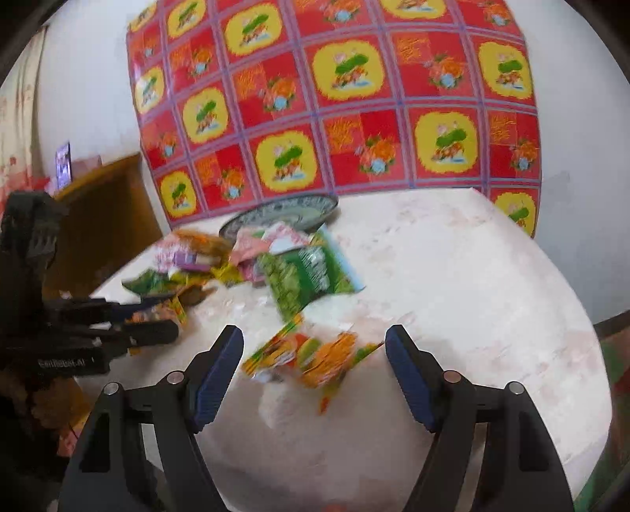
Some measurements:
### Please tell me the depth of the spot at (446, 293) as seen from the camera. Round it. Answer in a sentence.
The distance between the lens and the spot at (446, 293) is 14 centimeters.

### Pick the farther one: the spot at (385, 360) or the spot at (473, 126). Answer in a sentence.
Of the spot at (385, 360) and the spot at (473, 126), the one with the larger depth is the spot at (473, 126).

### Distance of the spot at (446, 293) relative to the spot at (354, 390)? Round it. Answer in a sentence.
The spot at (446, 293) lies at a distance from the spot at (354, 390) of about 9 centimeters.

### I'd like to know which is nearer the camera: the spot at (360, 224) or the spot at (406, 459). Answer in a sentence.
In the depth comparison of the spot at (360, 224) and the spot at (406, 459), the closer one is the spot at (406, 459).

### The spot at (354, 390) — depth? Round it. Answer in a sentence.
The spot at (354, 390) appears at a camera distance of 10 centimeters.

### From this vantage point, how far off is the spot at (299, 174)? Round it. Answer in a sentence.
The spot at (299, 174) has a depth from the camera of 42 centimeters.

### Distance from the spot at (473, 126) to the spot at (360, 224)? Round it. Answer in a sentence.
The spot at (360, 224) and the spot at (473, 126) are 28 centimeters apart.

